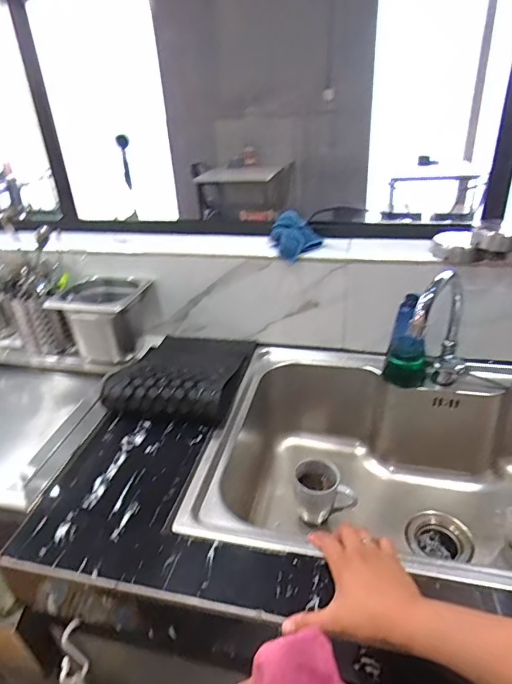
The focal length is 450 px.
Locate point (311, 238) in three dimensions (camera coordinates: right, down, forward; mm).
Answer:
(115, -214, 931)

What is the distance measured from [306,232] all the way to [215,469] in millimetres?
515

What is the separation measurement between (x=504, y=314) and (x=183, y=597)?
0.79 metres

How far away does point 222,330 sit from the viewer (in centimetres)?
100.2

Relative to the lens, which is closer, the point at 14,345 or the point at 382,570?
the point at 382,570

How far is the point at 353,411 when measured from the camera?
3.244 feet

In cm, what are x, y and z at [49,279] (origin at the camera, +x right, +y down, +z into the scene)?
(-46.2, -14.0, 100.5)

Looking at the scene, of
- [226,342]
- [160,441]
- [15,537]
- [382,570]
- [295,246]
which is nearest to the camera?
[382,570]

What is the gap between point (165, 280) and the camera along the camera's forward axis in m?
1.00

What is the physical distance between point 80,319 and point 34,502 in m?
0.39

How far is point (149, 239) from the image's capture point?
1080 mm

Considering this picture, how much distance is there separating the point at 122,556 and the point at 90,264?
2.177ft

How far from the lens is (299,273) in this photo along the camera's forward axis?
0.91m

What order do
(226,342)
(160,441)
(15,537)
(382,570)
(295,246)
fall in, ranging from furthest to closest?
1. (226,342)
2. (295,246)
3. (160,441)
4. (15,537)
5. (382,570)

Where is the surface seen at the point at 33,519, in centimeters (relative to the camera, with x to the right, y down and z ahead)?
(-30.7, 24.6, 62.2)

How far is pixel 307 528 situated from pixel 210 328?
1.509ft

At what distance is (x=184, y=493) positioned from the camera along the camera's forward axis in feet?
2.15

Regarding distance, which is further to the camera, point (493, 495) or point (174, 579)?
point (493, 495)

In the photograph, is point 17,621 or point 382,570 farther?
point 17,621

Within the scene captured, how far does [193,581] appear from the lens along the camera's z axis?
1.766ft

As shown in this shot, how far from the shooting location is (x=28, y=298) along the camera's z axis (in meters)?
0.96

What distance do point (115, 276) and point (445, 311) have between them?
676 millimetres

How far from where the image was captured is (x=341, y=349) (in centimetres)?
96.4
